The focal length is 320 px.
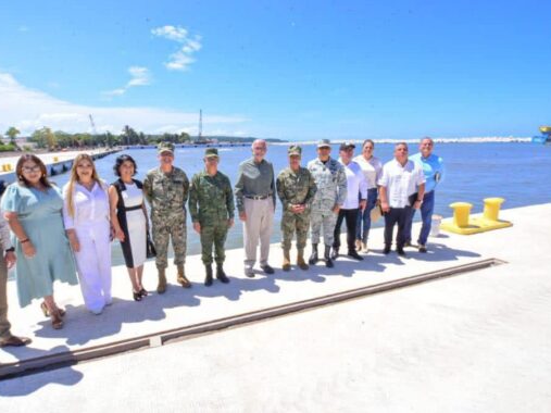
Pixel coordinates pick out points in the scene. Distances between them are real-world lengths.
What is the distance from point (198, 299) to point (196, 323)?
0.53 metres

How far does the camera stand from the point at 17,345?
253cm

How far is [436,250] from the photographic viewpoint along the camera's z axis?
533 cm

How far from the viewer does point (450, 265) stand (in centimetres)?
463

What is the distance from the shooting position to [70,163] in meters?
34.4

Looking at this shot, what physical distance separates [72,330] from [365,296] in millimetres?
3029

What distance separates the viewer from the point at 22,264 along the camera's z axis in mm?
2700

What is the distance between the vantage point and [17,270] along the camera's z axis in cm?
271

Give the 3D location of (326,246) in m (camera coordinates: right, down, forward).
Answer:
(0.69, 0.55, 4.57)

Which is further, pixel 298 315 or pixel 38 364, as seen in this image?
pixel 298 315

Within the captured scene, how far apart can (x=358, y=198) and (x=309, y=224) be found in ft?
2.83

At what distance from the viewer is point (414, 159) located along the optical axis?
5.27 meters

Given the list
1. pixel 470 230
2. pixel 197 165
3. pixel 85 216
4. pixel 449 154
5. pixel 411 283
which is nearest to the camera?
pixel 85 216

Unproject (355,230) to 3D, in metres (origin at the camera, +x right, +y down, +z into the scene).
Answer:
(1.16, 0.36, 4.89)

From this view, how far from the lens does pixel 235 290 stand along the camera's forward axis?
12.1 feet

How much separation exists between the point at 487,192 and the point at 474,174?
11578 millimetres

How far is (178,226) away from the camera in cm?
357

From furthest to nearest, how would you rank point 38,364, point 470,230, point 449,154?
point 449,154 → point 470,230 → point 38,364

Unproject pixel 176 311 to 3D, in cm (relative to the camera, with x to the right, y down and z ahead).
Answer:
(-101, 107, 318)

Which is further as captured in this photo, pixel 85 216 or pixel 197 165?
pixel 197 165

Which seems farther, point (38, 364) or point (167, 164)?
point (167, 164)

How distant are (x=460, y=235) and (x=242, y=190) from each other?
14.5 ft

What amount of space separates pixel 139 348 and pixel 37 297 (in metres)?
1.11
